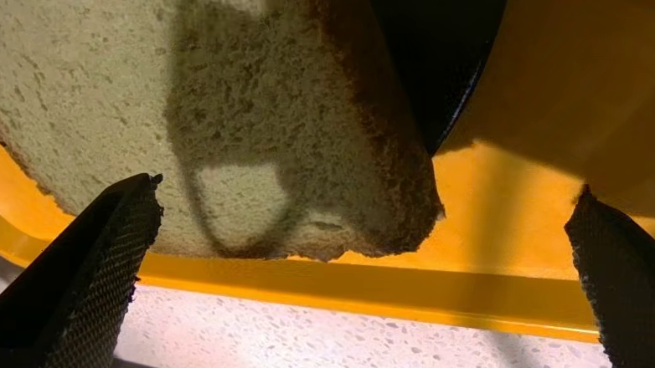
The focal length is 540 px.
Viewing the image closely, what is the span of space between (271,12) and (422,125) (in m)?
0.04

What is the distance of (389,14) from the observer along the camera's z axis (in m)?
0.11

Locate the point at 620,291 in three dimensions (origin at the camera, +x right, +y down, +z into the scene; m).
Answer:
(0.055, 0.020, 0.101)

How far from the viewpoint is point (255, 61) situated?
108 mm

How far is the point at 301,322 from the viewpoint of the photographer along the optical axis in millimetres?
232

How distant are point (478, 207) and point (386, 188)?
2.02 inches

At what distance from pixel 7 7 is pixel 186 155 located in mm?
59

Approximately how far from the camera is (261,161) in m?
0.12

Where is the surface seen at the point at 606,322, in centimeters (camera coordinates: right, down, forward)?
(5.6, 2.8, 10.7)

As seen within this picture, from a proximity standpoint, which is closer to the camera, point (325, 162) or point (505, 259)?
point (325, 162)

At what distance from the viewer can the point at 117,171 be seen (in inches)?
6.02

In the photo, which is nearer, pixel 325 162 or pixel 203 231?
pixel 325 162

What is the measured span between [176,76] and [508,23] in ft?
0.24

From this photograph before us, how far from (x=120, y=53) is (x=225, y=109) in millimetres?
30

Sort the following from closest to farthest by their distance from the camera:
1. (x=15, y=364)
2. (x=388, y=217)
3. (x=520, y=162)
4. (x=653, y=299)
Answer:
(x=15, y=364), (x=653, y=299), (x=388, y=217), (x=520, y=162)

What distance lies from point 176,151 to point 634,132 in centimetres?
10.6

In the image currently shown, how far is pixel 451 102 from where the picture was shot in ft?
0.36

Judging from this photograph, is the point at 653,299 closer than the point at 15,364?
No

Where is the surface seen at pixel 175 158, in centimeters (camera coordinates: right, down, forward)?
(-3.9, -0.6, 13.6)

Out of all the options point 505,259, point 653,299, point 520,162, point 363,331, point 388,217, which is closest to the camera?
point 653,299

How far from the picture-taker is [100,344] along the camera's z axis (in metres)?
0.09

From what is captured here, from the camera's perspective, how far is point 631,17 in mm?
108

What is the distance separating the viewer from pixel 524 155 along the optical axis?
13.5 centimetres
